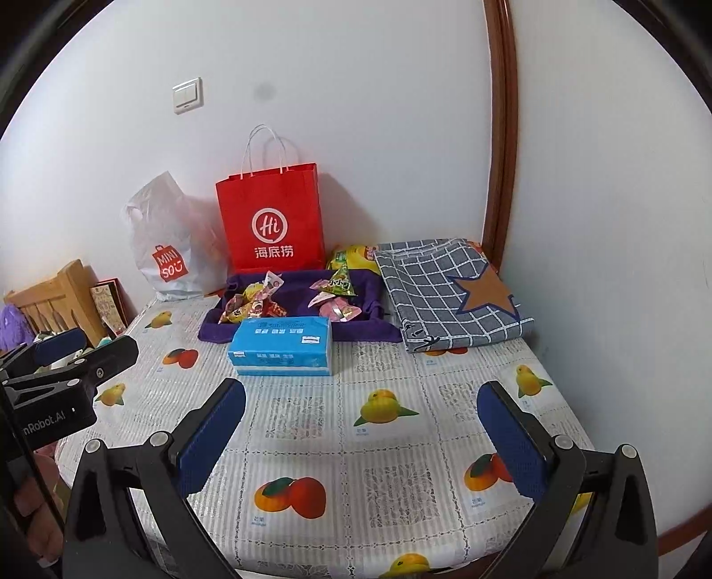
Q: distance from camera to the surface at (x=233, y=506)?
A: 22 centimetres
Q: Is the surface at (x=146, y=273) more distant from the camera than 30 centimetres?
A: yes
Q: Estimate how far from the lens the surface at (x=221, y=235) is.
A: 67 centimetres
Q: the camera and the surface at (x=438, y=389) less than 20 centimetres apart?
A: no
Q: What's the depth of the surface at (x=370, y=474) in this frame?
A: 27 centimetres
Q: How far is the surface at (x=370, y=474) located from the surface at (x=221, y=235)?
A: 67 centimetres
